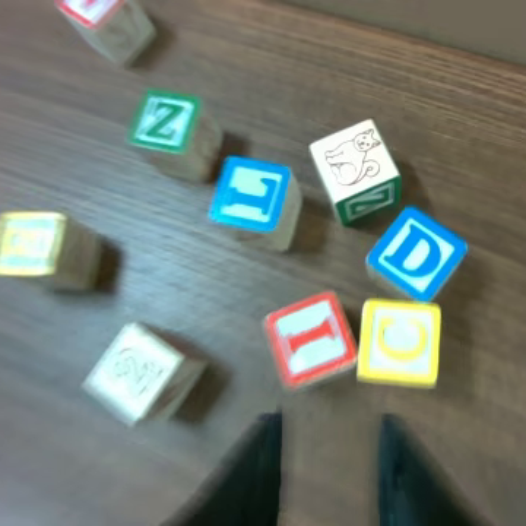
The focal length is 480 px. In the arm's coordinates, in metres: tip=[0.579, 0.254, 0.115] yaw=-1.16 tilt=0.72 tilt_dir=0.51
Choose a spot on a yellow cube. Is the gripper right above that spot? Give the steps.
Yellow cube: pixel (401, 326)
Where the gripper would land: (352, 417)
Offset right in the image ≈ 0.020 m
Offset up in the image ≈ 0.034 m
Image right, in the arm's axes = (cos(yaw), sin(yaw)) = (cos(-1.16), sin(-1.16)) = (0.399, -0.917)
Image up, in the arm's axes = (-sin(yaw), cos(yaw)) = (0.917, 0.399)
Move = offset right * image right + offset up * image up = 0.020 * (0.399, -0.917) + 0.034 * (0.917, 0.399) = (0.039, -0.005) m
Goal = tip + move = (0.579, 0.254) + (0.039, -0.005) = (0.618, 0.249) m
Distance to move = sqrt(0.039^2 + (-0.005)^2) = 0.039 m
Lined up (within 0.02 m)? 0.039 >= 0.02, so no
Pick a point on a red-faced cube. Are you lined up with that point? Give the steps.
Red-faced cube: pixel (313, 348)
Where the gripper would land: (352, 417)
Offset right in the image ≈ -0.014 m
Offset up in the image ≈ 0.026 m
Image right, in the arm's axes = (cos(yaw), sin(yaw)) = (cos(-1.16), sin(-1.16)) = (0.399, -0.917)
Image up, in the arm's axes = (-sin(yaw), cos(yaw)) = (0.917, 0.399)
Move = offset right * image right + offset up * image up = -0.014 * (0.399, -0.917) + 0.026 * (0.917, 0.399) = (0.018, 0.023) m
Goal = tip + move = (0.579, 0.254) + (0.018, 0.023) = (0.597, 0.277) m
Distance to move = sqrt(0.018^2 + 0.023^2) = 0.029 m
Lined up (within 0.02 m)? 0.029 >= 0.02, so no
